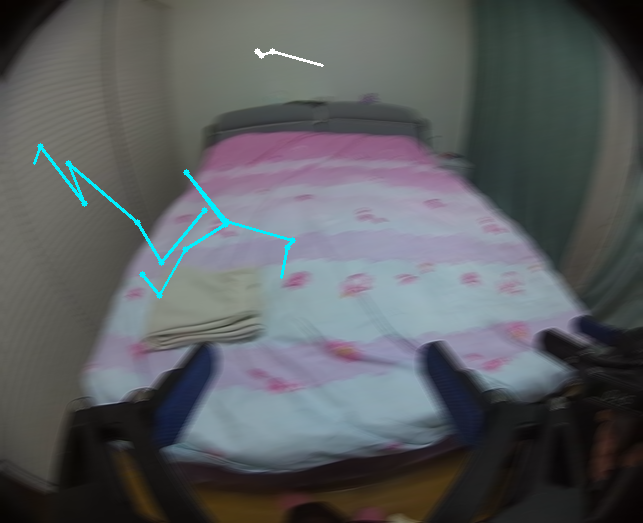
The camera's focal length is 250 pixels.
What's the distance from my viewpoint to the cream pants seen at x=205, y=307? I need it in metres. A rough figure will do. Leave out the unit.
0.6
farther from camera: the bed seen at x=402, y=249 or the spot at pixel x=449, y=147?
spot at pixel x=449, y=147
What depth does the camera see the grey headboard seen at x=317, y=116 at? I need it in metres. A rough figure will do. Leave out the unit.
1.7
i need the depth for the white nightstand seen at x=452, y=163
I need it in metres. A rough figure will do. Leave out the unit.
2.1
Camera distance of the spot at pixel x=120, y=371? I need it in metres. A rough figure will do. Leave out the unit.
0.4
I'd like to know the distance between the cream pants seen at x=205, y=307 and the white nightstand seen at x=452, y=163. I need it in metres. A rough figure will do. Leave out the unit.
2.5
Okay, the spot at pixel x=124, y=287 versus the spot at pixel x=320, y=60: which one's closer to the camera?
spot at pixel x=124, y=287
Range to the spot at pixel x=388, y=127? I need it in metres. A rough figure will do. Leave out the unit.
1.7
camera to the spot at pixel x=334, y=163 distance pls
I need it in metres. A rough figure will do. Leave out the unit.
1.3
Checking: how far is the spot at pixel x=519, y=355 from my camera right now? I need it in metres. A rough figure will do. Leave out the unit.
0.5
